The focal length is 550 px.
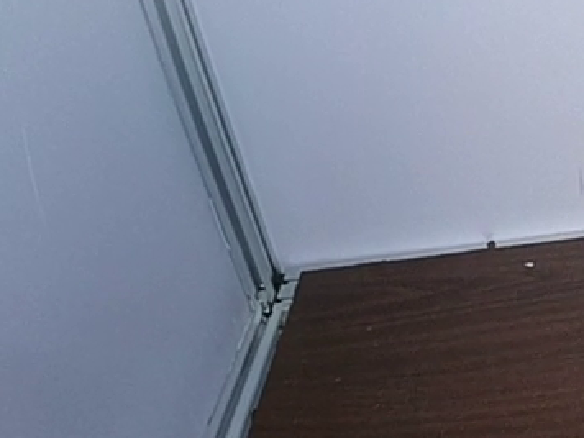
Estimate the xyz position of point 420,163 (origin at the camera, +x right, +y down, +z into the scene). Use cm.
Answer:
(11.3, -5.0, 47.6)

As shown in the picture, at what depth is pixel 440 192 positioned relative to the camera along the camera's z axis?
0.48m

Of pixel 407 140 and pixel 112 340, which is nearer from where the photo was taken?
pixel 112 340

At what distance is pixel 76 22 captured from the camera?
1.088 ft

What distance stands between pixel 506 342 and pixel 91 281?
0.28 metres

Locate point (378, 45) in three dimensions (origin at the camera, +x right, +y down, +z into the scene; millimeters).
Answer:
(70, -144, 438)

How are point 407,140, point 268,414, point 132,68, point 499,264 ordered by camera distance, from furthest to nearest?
point 407,140 > point 499,264 > point 132,68 > point 268,414

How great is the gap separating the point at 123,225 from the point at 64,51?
4.77 inches

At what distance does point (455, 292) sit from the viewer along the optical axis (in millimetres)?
419

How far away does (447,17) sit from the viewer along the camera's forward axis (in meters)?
0.41

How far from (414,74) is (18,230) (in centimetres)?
32.7

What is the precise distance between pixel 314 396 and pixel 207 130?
0.25 metres

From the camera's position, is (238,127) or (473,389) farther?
(238,127)

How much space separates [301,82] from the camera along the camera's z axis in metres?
0.47

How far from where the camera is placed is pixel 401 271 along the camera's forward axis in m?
0.47

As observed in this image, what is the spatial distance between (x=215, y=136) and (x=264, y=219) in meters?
0.10

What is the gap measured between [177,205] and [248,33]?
0.16 metres

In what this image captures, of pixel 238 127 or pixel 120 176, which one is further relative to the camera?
pixel 238 127

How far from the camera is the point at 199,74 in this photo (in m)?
0.46

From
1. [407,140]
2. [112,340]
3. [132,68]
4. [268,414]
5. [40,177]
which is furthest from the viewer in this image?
[407,140]

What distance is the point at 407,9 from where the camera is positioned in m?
0.42

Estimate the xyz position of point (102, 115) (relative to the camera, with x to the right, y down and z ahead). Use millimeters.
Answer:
(-126, -70, 350)

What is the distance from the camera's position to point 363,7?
42.6cm
